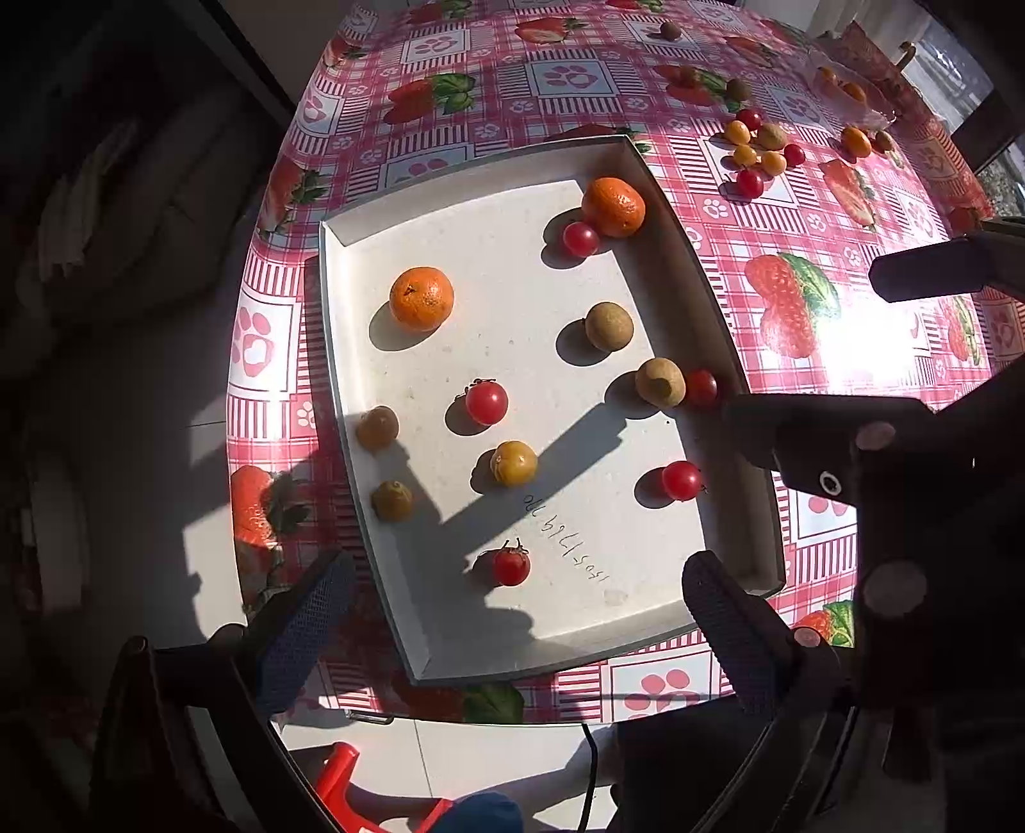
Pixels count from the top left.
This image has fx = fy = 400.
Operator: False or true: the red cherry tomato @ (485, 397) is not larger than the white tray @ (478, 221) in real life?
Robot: true
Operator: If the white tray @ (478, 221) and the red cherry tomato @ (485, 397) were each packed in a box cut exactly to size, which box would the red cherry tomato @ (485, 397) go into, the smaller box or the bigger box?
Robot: the smaller box
